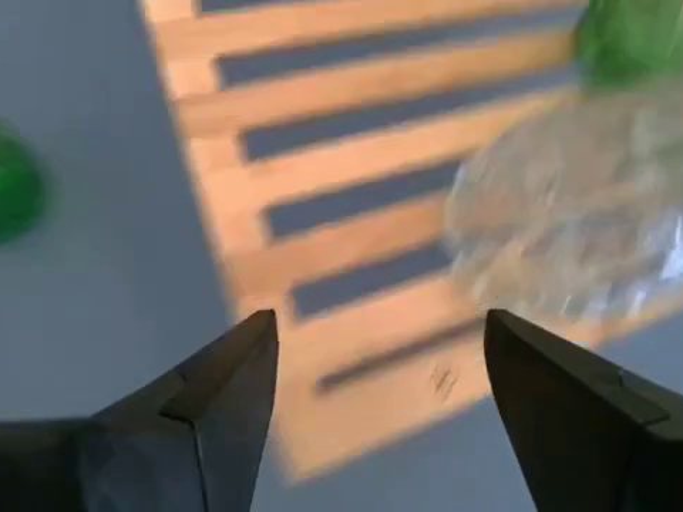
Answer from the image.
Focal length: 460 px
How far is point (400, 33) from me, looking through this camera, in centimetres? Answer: 18.0 cm
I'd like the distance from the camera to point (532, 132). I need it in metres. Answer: 0.166 m
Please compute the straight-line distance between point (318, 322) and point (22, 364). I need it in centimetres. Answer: 22.3 cm
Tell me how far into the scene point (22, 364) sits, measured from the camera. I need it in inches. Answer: 10.6 in
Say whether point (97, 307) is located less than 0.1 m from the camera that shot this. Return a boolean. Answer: False
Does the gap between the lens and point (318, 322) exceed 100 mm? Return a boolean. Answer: True
